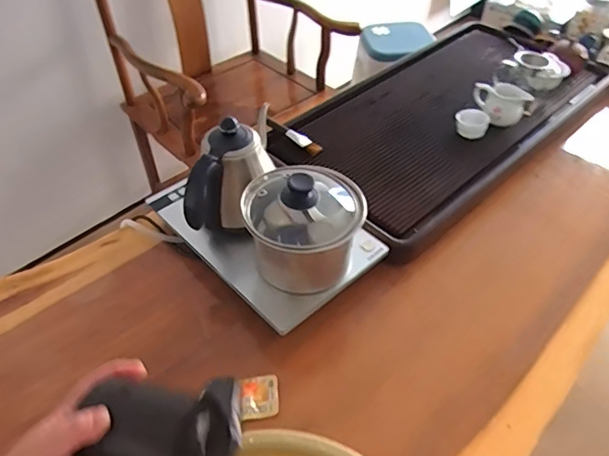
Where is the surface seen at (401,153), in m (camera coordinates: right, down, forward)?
(0.198, -0.153, 1.029)

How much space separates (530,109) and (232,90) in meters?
1.165

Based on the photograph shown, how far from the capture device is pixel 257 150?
0.768 meters

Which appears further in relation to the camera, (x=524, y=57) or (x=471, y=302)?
(x=524, y=57)

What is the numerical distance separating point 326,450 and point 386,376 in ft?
0.708

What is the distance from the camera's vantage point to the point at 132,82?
1732 mm

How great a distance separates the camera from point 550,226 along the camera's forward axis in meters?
0.925

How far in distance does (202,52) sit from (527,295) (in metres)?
1.563

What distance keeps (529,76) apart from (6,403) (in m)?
1.124

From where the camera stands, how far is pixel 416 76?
3.959 feet

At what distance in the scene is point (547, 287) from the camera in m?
0.820

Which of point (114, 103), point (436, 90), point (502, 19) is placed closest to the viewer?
point (436, 90)

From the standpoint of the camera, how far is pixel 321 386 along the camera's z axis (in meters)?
0.690

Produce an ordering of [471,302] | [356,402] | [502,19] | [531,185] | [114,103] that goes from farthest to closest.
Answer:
[114,103] → [502,19] → [531,185] → [471,302] → [356,402]

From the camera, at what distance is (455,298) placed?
799 millimetres

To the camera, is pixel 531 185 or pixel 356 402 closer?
pixel 356 402

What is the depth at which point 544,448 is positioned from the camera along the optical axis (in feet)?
4.547

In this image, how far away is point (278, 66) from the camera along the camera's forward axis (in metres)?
1.996

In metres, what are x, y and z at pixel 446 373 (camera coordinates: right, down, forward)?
(0.200, 0.204, 0.704)

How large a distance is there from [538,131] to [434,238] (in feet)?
1.281

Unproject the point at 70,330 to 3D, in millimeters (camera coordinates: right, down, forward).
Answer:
(-364, 160, 780)

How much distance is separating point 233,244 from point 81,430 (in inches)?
19.80
